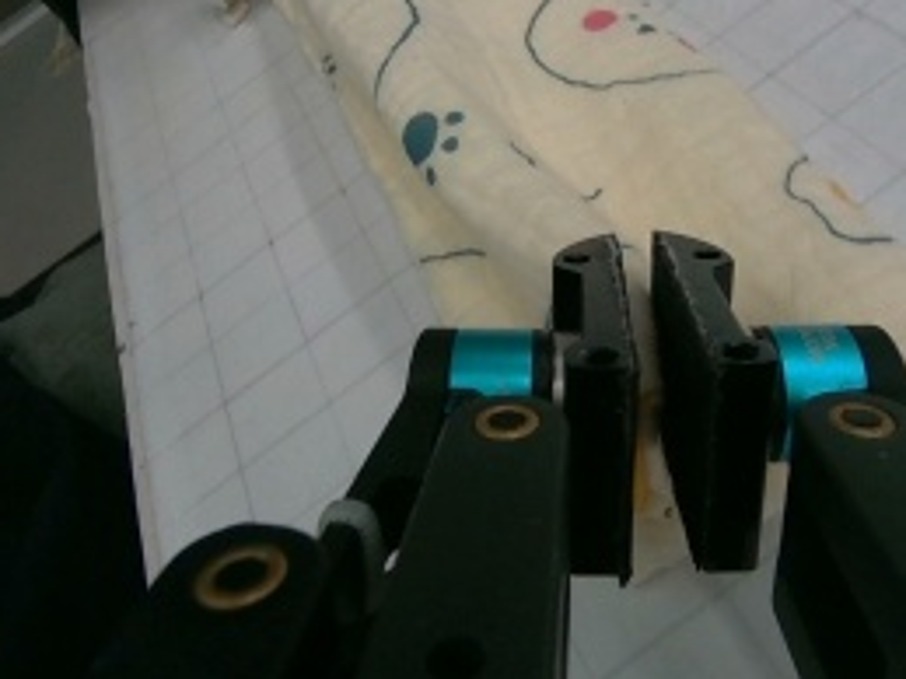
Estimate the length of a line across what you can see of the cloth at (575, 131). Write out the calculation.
Actual size ≈ 7.5 cm
Edge pixels: (419, 251), (688, 45)
Apparent size = sqrt((688 - 419)^2 + (251 - 45)^2) = 339 px
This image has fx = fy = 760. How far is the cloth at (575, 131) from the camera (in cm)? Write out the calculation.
Depth = focal length * actual size / apparent size = 760 * 7.5 / 339 = 16.8 cm
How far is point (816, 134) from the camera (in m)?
0.150
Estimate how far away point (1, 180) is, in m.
1.708
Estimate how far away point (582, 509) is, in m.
0.079
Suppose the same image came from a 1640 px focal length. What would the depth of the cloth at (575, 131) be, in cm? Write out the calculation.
Depth = focal length * actual size / apparent size = 1640 * 7.5 / 339 = 36.3 cm
